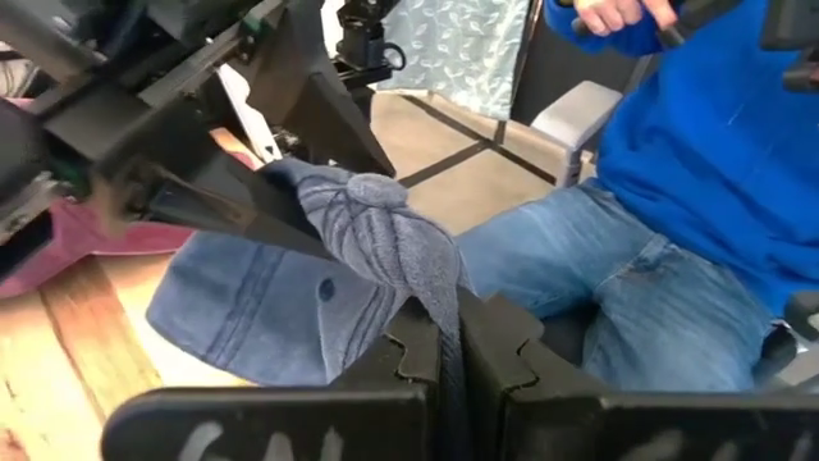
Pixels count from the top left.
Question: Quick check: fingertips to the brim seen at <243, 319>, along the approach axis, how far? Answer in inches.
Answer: Around 1.9 in to go.

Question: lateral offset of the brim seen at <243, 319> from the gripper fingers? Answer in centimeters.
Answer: My estimate is 7.8 cm to the left.

